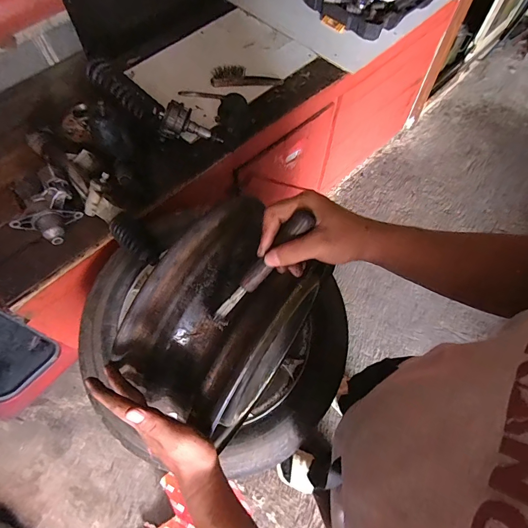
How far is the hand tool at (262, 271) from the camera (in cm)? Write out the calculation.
Opposite edges: (312, 212), (213, 318)
Real size across the view: about 15.1 cm
Size in the image = sqrt((312 - 213)^2 + (318 - 212)^2) = 145 px
Focal length: about 350 px
Distance = focal length * real size / size in the image = 350 * 15.1 / 145 = 36.4 cm
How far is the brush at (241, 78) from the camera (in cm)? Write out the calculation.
Opposite edges: (210, 81), (282, 80)
Real size across the view: about 21.2 cm
Size in the image = sqrt((282 - 210)^2 + (81 - 80)^2) = 72 px
Distance = focal length * real size / size in the image = 350 * 21.2 / 72 = 103.1 cm
